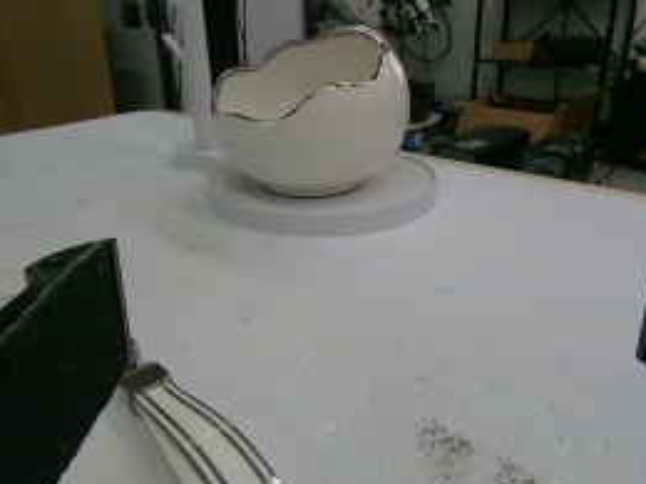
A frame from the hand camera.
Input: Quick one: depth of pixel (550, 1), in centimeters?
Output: 287.9 cm
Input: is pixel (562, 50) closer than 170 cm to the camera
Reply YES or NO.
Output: NO
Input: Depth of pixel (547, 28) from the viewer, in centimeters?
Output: 293.2 cm
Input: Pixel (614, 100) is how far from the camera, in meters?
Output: 2.452 m
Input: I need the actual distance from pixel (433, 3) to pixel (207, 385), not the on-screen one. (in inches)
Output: 124.8 in
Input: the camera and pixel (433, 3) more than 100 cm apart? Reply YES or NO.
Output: YES
